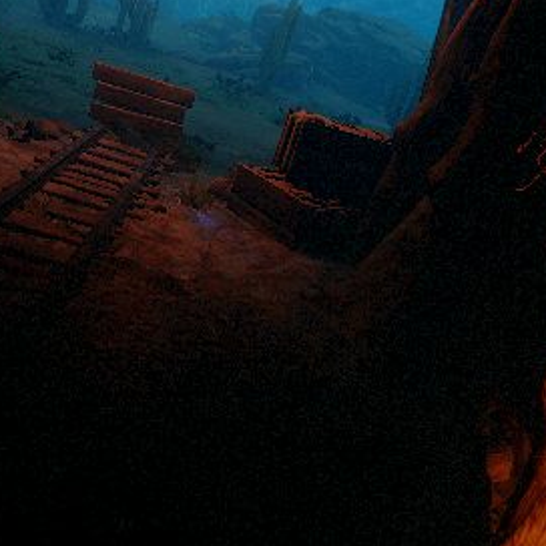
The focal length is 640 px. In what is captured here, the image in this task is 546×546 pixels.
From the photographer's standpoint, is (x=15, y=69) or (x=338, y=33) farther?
(x=338, y=33)

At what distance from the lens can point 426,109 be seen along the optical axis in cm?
489

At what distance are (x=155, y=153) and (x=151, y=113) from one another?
2.27ft

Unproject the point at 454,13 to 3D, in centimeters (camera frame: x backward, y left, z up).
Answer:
(-557, -160, 234)

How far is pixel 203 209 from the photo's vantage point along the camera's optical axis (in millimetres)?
5950

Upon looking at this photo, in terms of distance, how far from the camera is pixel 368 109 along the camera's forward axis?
31.8 metres

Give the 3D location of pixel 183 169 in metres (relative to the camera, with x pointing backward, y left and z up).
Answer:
(-7.87, 1.13, 1.33)

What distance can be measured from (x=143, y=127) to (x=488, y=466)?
539 cm

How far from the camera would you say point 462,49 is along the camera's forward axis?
4474 millimetres

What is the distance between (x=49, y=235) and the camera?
4.36 meters

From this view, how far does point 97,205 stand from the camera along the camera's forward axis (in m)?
5.16

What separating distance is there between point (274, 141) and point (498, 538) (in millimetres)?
12408

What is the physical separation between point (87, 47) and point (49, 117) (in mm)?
9323

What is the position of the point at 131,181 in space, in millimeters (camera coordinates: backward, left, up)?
(-5682, 1291, 853)

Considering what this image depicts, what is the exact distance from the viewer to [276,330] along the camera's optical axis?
13.8 feet

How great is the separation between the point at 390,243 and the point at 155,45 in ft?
85.3

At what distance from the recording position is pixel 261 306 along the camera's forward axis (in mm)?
4457

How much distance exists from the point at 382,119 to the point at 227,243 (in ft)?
82.8

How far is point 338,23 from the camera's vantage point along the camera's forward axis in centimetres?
3592
